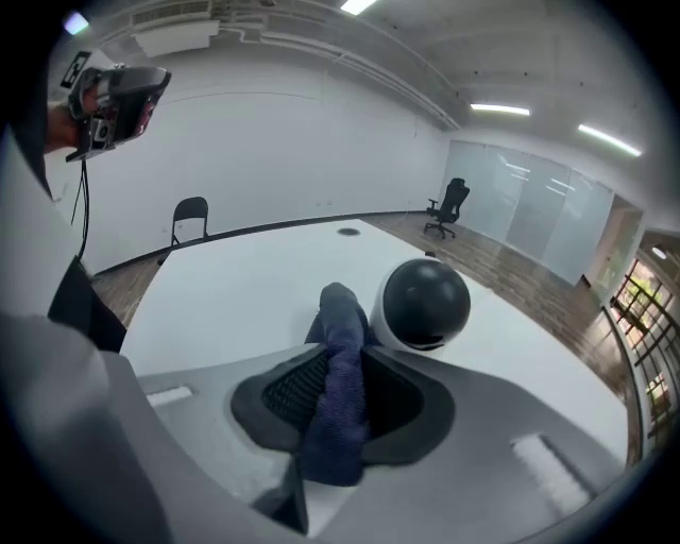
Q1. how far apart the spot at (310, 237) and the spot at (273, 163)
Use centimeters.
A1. Just about 229.2 cm.

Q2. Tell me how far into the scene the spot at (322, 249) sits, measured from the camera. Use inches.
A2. Looks like 13.5 in.

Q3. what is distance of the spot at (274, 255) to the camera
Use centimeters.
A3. Maybe 30.9 cm.

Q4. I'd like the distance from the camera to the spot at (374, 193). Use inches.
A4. It's about 121.8 in away.

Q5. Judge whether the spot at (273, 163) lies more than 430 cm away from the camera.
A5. no

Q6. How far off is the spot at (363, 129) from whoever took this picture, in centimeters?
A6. 225.2 cm from the camera.

